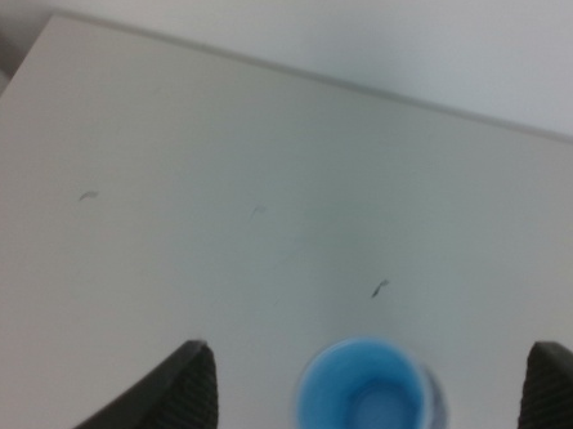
[INFO] claw tip to the empty cup at x=365, y=410 distance (cm): 25.0
